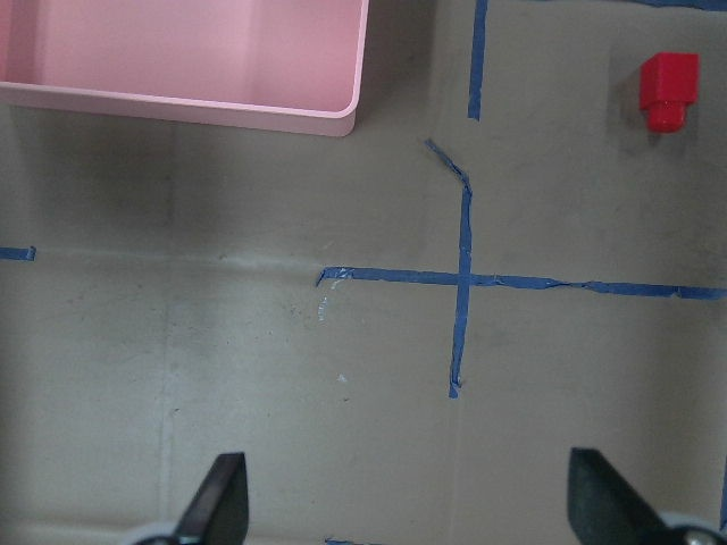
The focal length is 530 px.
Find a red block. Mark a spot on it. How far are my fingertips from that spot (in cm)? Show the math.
Where the fingertips would meet: at (404, 462), depth ≈ 16.0 cm
Red block: at (668, 92), depth ≈ 40.4 cm
Forward = object depth − fingertip depth = 40.4 − 16.0 = 24.4 cm
Right of the fingertips ≈ 22.1 cm
Down from the fingertips ≈ -19.6 cm
Distance = √(forward² + right² + down²) = √(24.4² + 22.1² + (-19.6)²) = 38.3 cm
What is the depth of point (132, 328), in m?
0.458
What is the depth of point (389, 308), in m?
0.450
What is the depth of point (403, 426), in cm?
45.4
